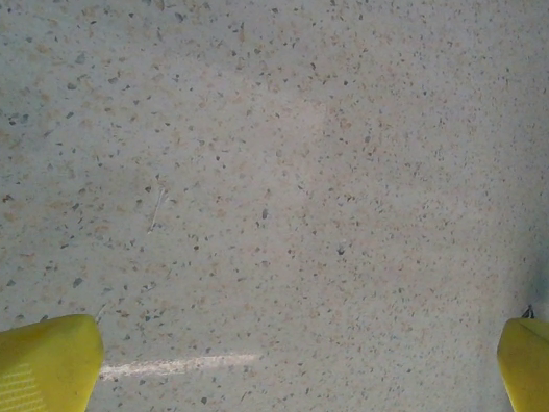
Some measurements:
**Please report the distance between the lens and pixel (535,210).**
The estimated depth of pixel (535,210) from the camera is 396 mm.

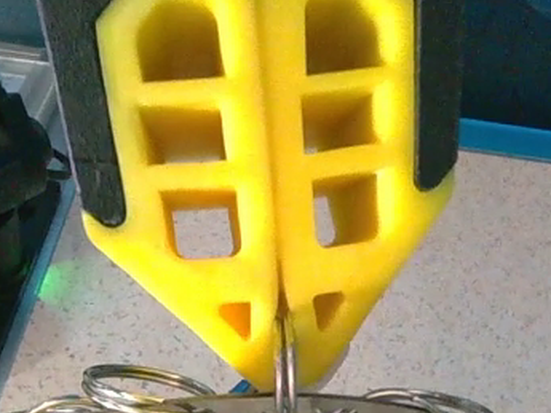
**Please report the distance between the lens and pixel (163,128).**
The estimated depth of pixel (163,128) from the camera is 84 mm.

